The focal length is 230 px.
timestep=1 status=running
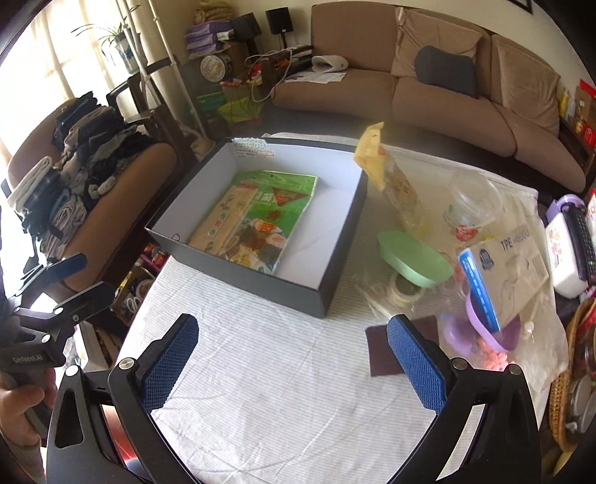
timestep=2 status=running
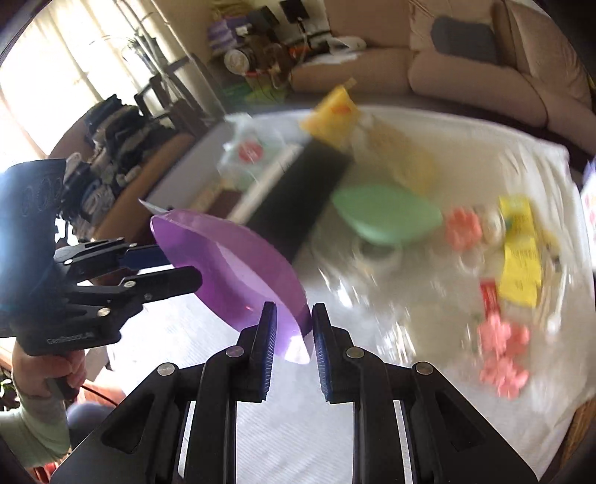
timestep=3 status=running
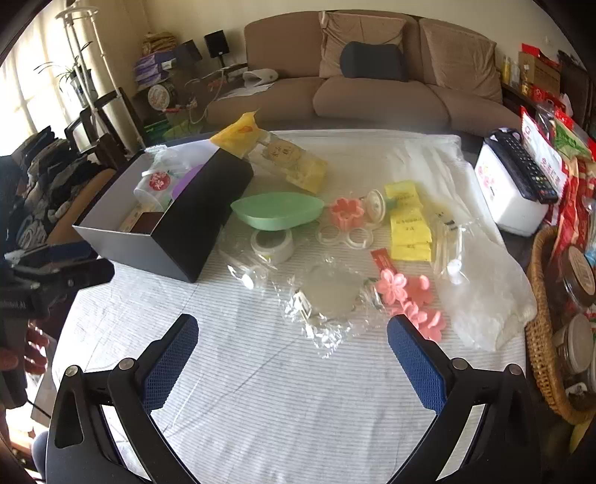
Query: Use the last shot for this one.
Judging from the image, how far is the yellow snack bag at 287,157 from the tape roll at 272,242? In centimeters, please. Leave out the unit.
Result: 17.3
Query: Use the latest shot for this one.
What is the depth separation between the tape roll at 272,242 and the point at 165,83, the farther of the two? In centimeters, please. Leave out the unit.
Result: 89.8
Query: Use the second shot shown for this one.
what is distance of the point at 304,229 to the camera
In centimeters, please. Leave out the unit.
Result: 30.2
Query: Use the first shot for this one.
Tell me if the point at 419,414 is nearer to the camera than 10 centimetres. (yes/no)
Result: no
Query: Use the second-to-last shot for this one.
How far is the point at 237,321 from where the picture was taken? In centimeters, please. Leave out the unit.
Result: 18.5
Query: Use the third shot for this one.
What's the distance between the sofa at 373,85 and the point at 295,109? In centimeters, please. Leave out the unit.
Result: 40.0
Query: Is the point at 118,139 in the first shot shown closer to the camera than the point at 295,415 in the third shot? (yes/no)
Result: no
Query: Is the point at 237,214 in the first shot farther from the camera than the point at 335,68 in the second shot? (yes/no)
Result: no
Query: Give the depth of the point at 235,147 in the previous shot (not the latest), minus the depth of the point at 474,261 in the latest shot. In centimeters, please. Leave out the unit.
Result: 13.5
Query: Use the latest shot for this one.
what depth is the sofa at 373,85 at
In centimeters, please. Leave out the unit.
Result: 84.4
